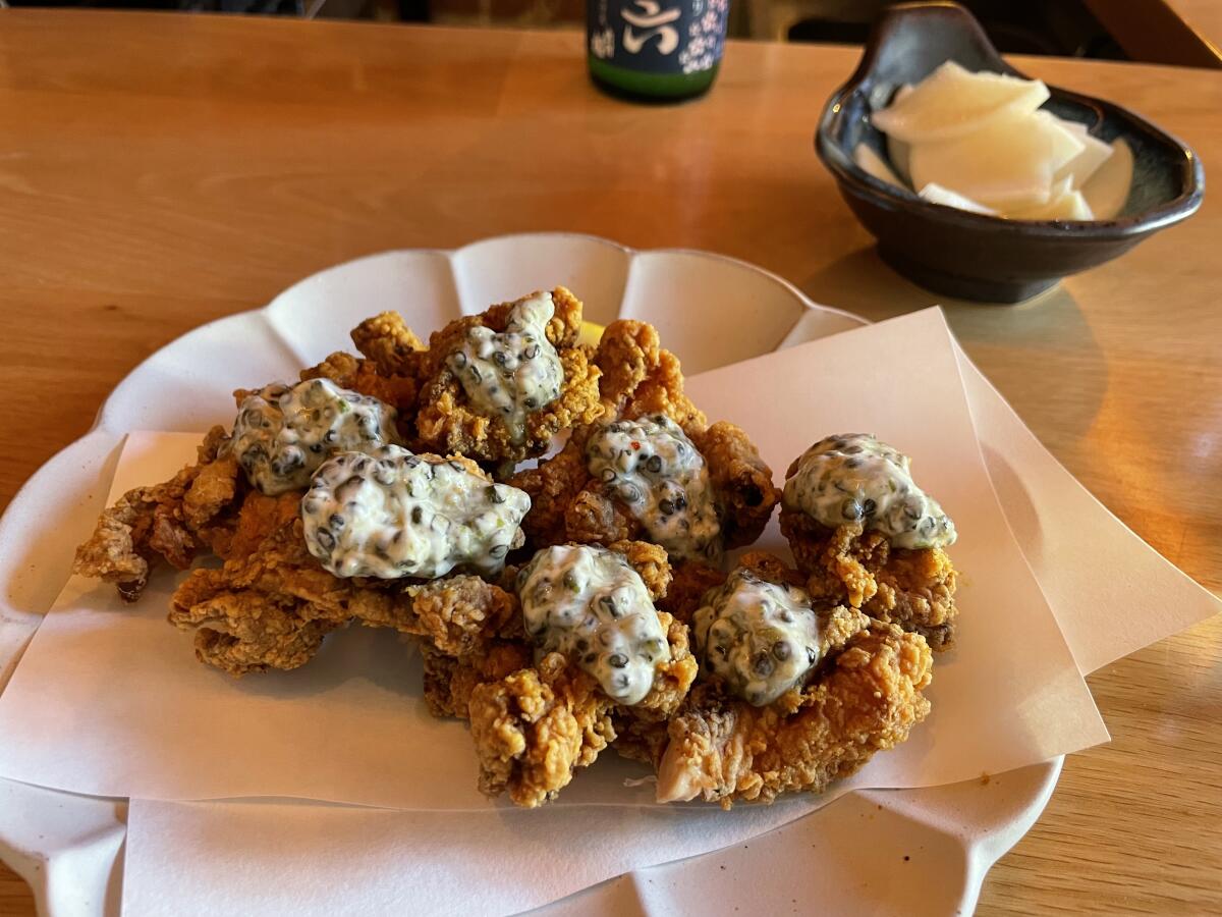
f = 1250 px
**Question:** Check whether the distance from the camera to point x=1217, y=542 is below 20 cm.
**Answer:** Nope

**Question:** Point x=503, y=752 from the fried chicken piece seen at x=322, y=601, distance, in cm?
**Answer:** 5.7

**Question:** How far is it from point x=277, y=639 over to point x=1065, y=552, in cm?
**Answer:** 19.9

**Question:** checking depth order, the fried chicken piece seen at x=322, y=601 or point x=1065, y=552 nearer the camera?
**Answer:** fried chicken piece seen at x=322, y=601

**Question:** What's the distance to point x=277, y=639 from the camera position, in cm?
**Answer:** 28.9

**Question:** Estimate depth: point x=503, y=752. Use cm.
**Answer:** 25.6

